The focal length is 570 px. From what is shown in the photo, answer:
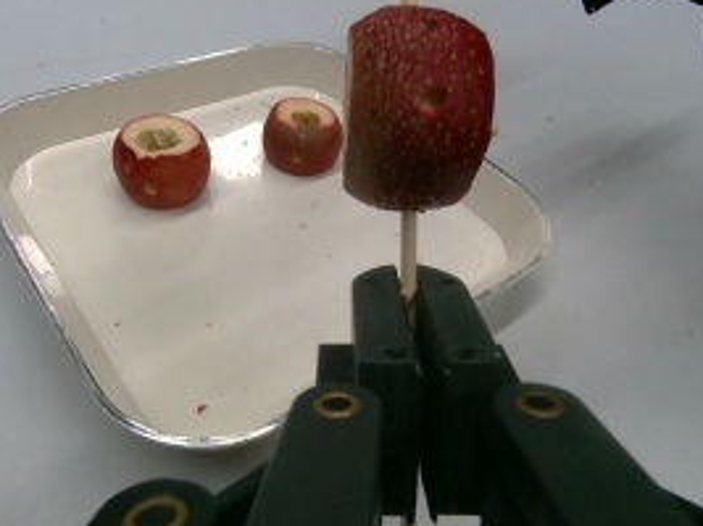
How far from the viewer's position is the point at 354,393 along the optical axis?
69mm

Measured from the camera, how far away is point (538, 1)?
0.382 m

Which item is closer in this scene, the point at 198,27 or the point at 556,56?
the point at 198,27

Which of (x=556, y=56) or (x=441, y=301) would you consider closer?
(x=441, y=301)

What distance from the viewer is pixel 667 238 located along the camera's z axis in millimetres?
226

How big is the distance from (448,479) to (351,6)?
313 millimetres

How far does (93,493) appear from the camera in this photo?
127 millimetres

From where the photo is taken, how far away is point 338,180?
21.4 centimetres

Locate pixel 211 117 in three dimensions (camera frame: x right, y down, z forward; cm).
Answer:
(-5.6, -5.8, 23.0)

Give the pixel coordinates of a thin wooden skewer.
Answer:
(409,245)

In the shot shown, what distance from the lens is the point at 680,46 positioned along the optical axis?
36.3 cm

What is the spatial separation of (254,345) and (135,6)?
0.717 ft

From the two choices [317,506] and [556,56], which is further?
[556,56]

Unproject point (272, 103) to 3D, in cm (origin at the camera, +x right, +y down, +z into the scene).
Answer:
(-3.4, -6.7, 24.4)

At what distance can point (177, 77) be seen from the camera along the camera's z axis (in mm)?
224

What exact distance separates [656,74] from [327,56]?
0.202m

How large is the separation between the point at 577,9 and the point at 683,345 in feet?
0.917

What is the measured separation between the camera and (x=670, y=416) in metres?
0.166
